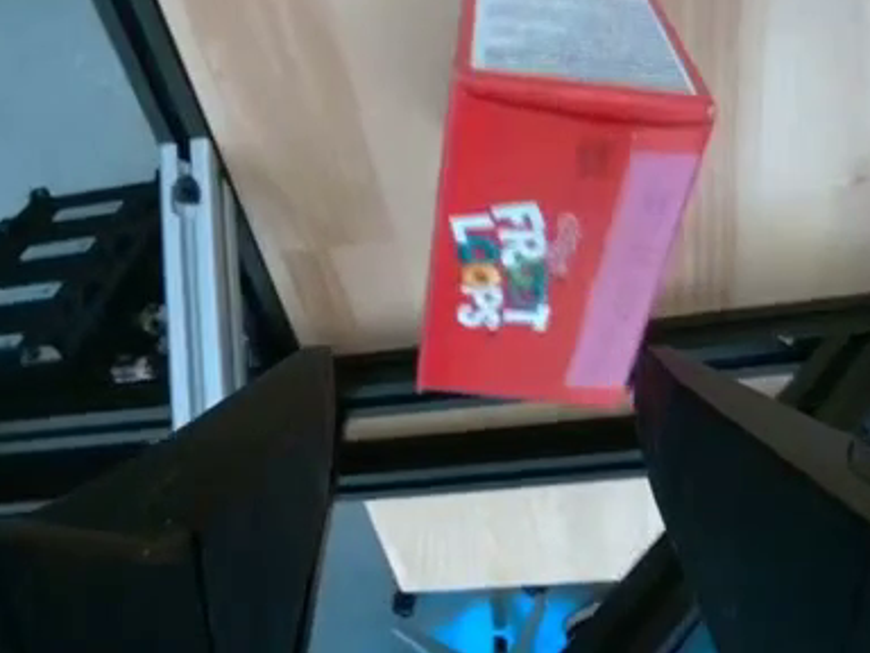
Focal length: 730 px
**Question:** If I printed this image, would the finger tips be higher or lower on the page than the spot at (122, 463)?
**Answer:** higher

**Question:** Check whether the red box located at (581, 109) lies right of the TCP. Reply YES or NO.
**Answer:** YES

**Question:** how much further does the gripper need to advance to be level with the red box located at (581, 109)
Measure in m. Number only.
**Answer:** 0.020

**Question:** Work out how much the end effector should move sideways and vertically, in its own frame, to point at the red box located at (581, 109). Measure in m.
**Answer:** 0.015 to the right and 0.037 up

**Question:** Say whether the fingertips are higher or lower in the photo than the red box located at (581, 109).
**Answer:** lower

